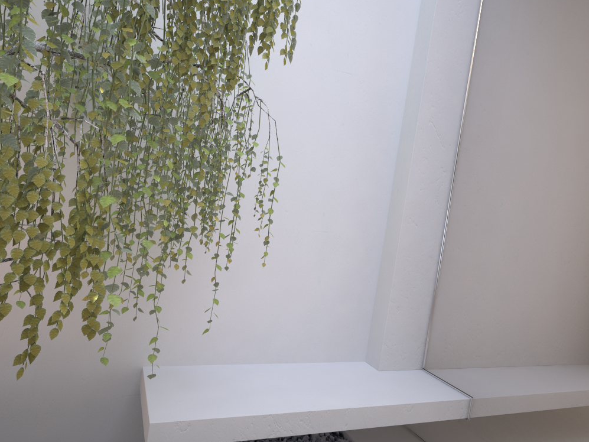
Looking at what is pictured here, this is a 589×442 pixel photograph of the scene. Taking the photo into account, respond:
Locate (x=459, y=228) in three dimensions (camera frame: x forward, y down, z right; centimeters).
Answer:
(268, 3, 91)

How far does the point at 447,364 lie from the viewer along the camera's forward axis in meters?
2.60

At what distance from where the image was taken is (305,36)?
2.74 metres

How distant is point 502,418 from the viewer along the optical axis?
6.96 ft

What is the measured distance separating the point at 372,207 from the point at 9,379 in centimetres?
182

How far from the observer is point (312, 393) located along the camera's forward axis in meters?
2.34

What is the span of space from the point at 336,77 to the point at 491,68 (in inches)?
33.5

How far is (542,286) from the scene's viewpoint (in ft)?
6.58

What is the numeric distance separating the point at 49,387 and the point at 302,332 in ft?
3.69

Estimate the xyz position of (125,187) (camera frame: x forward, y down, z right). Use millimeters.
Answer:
(1988, -114, -574)

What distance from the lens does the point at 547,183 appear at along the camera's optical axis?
6.80ft

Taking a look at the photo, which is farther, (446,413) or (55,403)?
(55,403)

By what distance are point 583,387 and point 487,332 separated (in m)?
0.64

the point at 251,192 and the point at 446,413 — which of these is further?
the point at 251,192

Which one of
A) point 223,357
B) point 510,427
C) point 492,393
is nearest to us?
point 510,427

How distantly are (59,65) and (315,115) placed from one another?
1577mm

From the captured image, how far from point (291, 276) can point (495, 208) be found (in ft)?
3.76

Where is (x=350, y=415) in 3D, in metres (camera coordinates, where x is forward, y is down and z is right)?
(2.17, 0.86, 0.25)

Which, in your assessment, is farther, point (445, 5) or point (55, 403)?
point (445, 5)

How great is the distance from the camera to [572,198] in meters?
1.91

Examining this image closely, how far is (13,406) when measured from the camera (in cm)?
247

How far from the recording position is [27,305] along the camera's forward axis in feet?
8.09

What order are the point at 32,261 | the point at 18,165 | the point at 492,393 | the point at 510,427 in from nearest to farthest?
the point at 32,261 < the point at 18,165 < the point at 510,427 < the point at 492,393
